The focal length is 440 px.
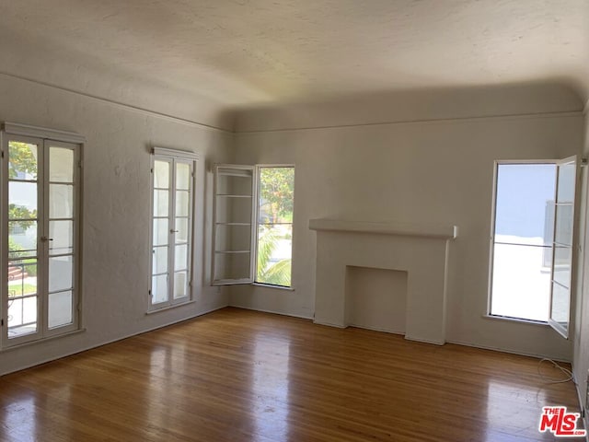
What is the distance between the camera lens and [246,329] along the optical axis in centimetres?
587

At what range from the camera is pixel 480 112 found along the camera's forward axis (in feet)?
17.5

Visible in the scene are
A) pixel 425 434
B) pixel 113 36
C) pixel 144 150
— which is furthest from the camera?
pixel 144 150

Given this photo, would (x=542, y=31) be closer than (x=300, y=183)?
Yes

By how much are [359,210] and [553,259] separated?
2411 mm

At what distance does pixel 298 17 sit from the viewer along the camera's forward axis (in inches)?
128

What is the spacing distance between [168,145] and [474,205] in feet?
13.1

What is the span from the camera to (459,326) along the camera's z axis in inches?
217

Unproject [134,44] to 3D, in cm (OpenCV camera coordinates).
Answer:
(-147, -162, 404)

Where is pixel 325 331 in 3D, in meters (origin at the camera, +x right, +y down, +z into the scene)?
(0.41, 1.48, 5.88)

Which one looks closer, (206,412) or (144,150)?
(206,412)

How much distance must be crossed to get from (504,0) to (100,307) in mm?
4832

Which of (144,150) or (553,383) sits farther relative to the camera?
(144,150)

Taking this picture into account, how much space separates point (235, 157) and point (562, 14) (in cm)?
495

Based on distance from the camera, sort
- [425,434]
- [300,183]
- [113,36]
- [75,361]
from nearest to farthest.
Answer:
[425,434]
[113,36]
[75,361]
[300,183]

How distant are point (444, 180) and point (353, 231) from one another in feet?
4.40

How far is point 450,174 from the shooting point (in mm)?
5547

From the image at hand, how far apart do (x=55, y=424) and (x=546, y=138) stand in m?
5.56

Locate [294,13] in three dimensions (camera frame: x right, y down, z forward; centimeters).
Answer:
(0, -150, 318)

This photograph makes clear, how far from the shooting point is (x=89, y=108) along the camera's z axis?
4809 mm

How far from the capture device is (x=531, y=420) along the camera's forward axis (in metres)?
3.54

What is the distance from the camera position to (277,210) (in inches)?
270

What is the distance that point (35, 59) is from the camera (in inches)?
164
